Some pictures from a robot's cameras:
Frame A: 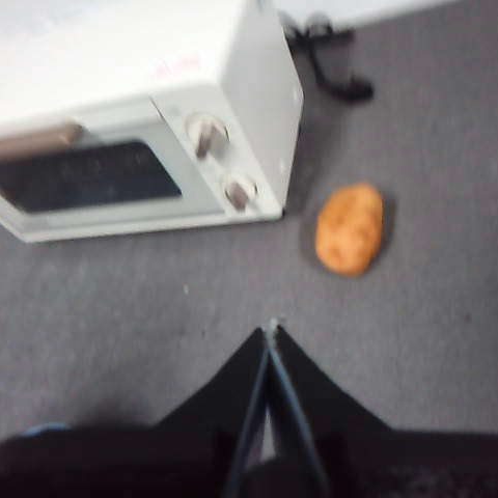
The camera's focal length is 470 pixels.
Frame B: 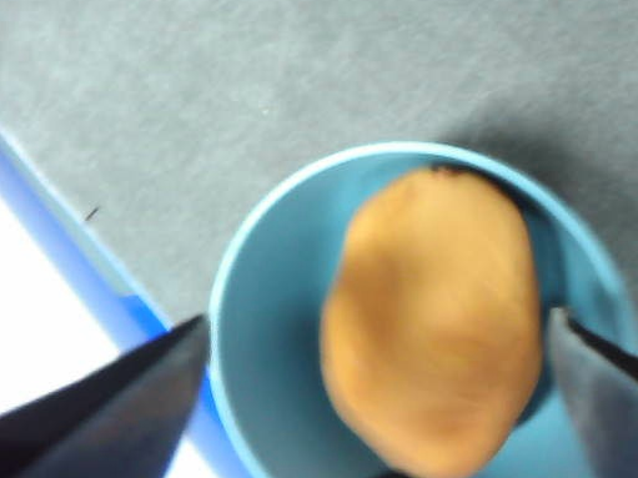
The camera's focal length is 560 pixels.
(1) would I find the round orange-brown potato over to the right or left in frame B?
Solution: right
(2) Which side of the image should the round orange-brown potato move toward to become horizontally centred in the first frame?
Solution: left
